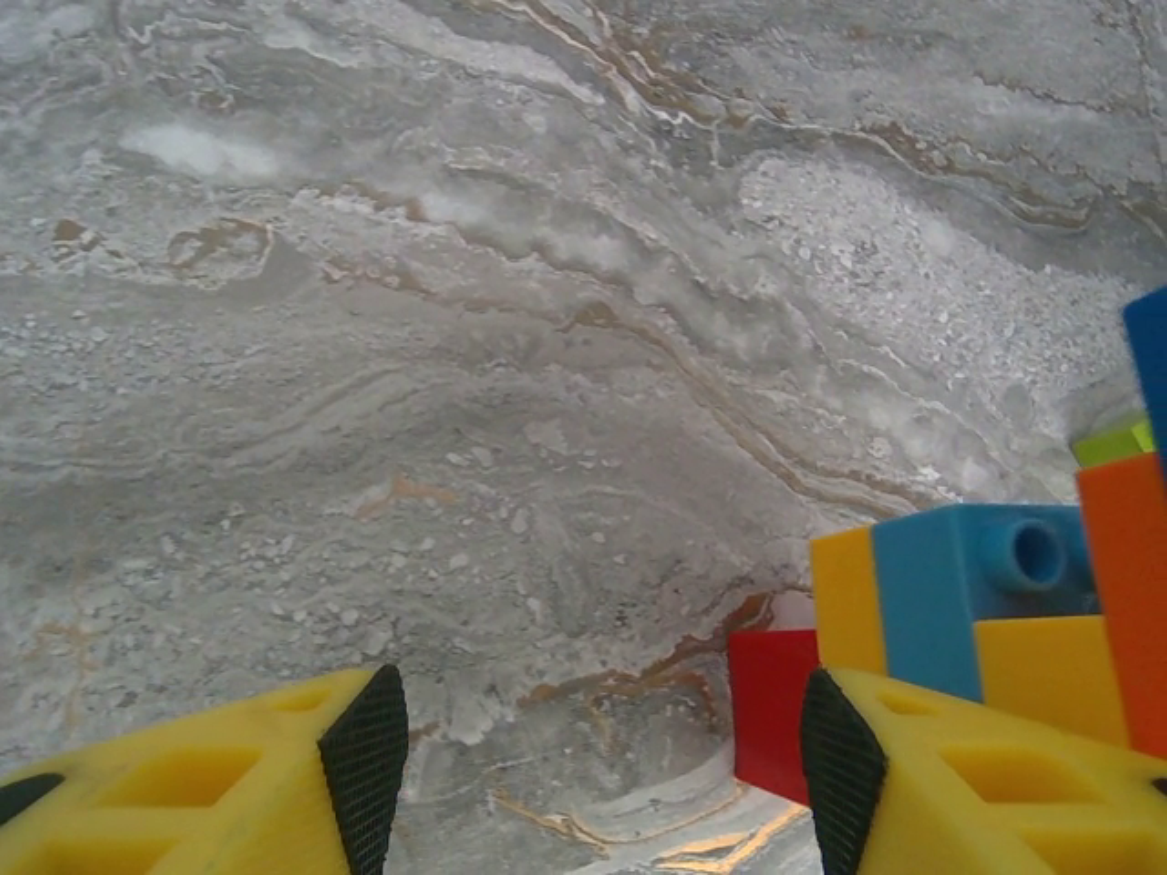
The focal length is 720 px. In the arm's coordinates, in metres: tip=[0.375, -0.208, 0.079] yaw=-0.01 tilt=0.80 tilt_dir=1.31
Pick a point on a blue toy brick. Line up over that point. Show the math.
Blue toy brick: at (958, 566)
Where the gripper would land: (530, 695)
Error right in the image ≈ 0.045 m
Error up in the image ≈ 0.017 m
Image right, in the arm's axes = (cos(yaw), sin(yaw)) = (cos(-0.01), sin(-0.01)) = (1.000, -0.010)
Image up, in the arm's axes = (-sin(yaw), cos(yaw)) = (0.010, 1.000)
Move = error right * image right + error up * image up = 0.045 * (1.000, -0.010) + 0.017 * (0.010, 1.000) = (0.045, 0.017) m
Goal = tip + move = (0.375, -0.208) + (0.045, 0.017) = (0.420, -0.191) m
Length of the move = sqrt(0.045^2 + 0.017^2) = 0.048 m
Lined up before the move (within 0.02 m)? 0.048 >= 0.02, so no
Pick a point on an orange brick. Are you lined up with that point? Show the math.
Orange brick: at (1124, 496)
Where the gripper would land: (530, 695)
Error right in the image ≈ 0.044 m
Error up in the image ≈ 0.020 m
Image right, in the arm's axes = (cos(yaw), sin(yaw)) = (cos(-0.01), sin(-0.01)) = (1.000, -0.010)
Image up, in the arm's axes = (-sin(yaw), cos(yaw)) = (0.010, 1.000)
Move = error right * image right + error up * image up = 0.044 * (1.000, -0.010) + 0.020 * (0.010, 1.000) = (0.044, 0.020) m
Goal = tip + move = (0.375, -0.208) + (0.044, 0.020) = (0.419, -0.188) m
Length of the move = sqrt(0.044^2 + 0.020^2) = 0.048 m
Lined up (within 0.02 m)? 0.048 >= 0.02, so no
